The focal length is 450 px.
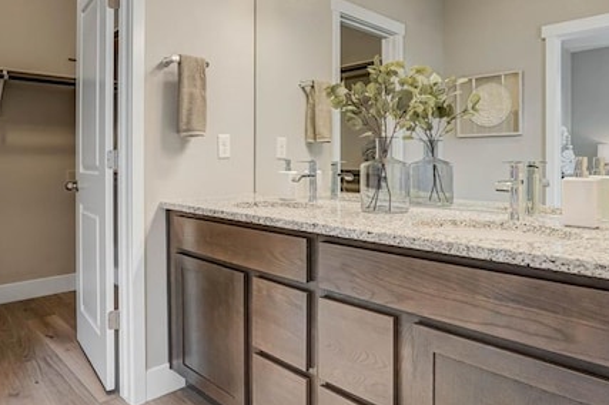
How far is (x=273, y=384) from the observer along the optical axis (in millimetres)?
1563

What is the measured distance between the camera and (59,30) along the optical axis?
10.6ft

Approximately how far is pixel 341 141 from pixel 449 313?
1.17 metres

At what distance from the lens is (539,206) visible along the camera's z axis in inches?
64.2

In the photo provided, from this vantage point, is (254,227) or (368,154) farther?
(368,154)

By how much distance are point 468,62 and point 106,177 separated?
5.27 ft

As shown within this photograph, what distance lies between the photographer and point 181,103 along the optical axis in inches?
76.1

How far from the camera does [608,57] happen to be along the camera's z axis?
1.47m

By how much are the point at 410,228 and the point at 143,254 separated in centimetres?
120

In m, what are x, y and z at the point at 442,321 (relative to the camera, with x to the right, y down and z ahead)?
(0.32, 0.28, 1.14)

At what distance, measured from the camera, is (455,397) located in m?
1.14

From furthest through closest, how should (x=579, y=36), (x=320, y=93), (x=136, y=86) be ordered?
(x=320, y=93) → (x=136, y=86) → (x=579, y=36)

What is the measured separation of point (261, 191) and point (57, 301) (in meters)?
1.99

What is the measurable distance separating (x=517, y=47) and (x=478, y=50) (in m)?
0.13

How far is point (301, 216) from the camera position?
1552 millimetres

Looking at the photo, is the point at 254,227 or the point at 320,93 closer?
the point at 254,227

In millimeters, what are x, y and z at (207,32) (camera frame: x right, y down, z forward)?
(-486, -852, 2122)

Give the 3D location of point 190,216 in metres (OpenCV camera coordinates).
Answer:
(-0.49, 0.06, 1.87)

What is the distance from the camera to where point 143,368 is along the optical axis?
1.98m

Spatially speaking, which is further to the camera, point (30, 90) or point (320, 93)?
point (30, 90)

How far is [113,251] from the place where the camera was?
1.98 meters

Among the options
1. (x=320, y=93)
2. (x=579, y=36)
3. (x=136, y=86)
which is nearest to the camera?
(x=579, y=36)

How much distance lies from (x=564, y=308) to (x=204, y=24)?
6.13ft
